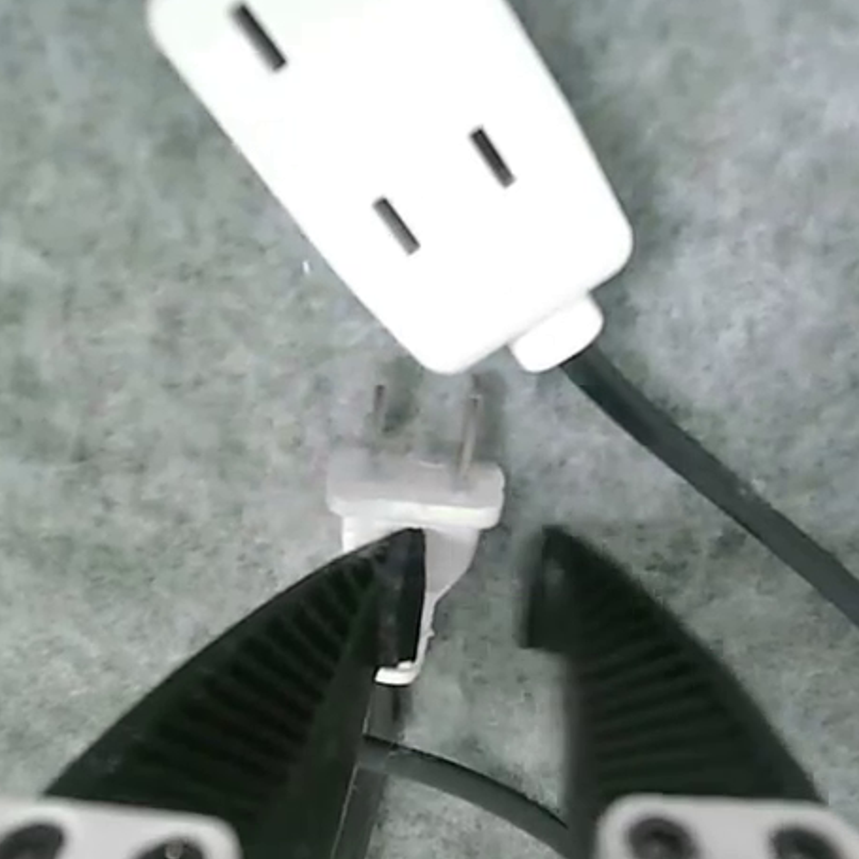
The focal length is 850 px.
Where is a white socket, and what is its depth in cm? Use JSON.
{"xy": [397, 151], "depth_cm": 8.3}
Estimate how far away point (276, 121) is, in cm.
8.2
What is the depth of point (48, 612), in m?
0.131
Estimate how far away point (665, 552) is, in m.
0.123
